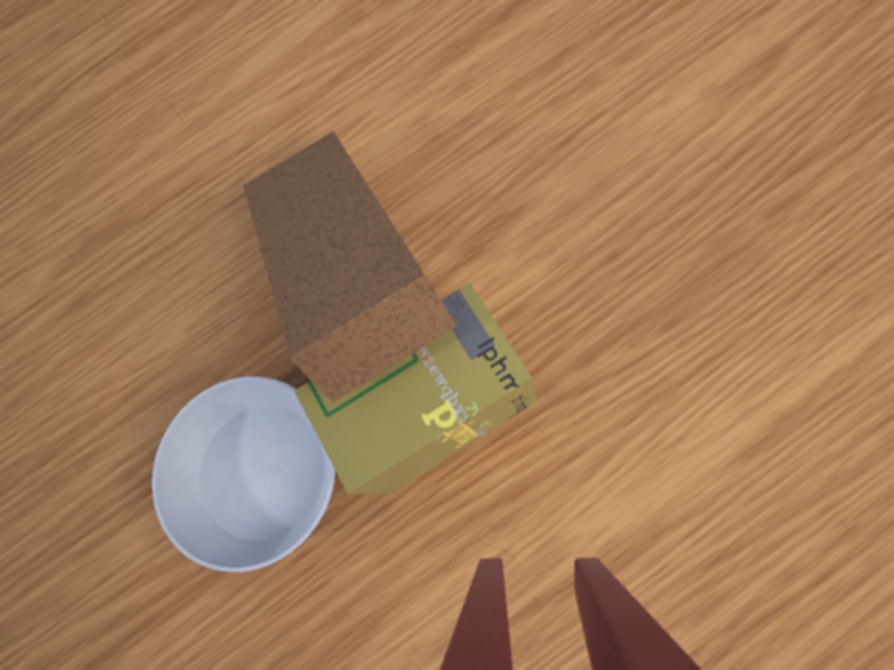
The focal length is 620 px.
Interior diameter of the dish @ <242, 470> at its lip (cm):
7.0
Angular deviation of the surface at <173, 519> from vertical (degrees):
23
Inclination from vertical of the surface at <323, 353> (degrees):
31
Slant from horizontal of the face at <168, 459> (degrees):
67
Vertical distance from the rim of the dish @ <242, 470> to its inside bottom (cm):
1.6
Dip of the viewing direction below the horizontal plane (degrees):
73
